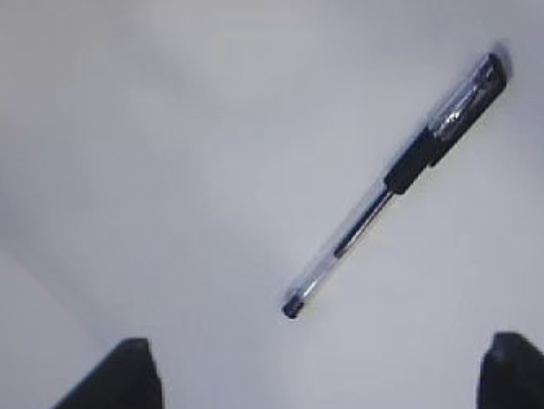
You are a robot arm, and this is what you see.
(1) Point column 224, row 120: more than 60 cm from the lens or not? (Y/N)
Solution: N
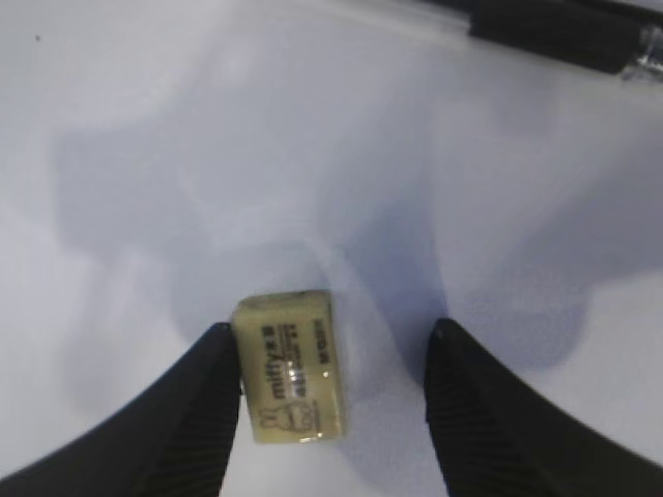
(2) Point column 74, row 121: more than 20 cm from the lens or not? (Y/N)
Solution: N
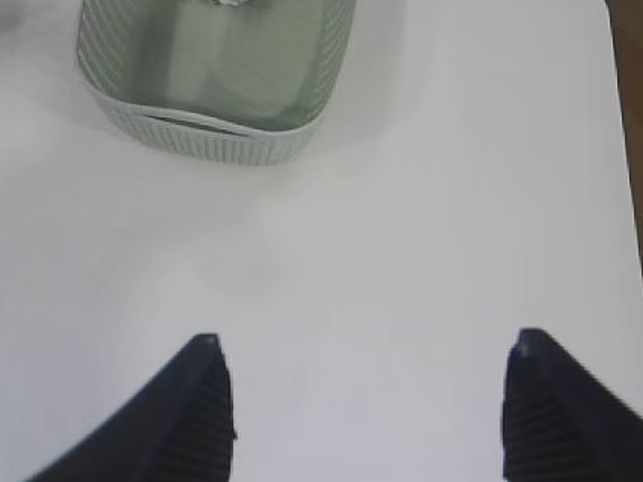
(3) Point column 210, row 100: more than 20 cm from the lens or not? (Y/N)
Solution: Y
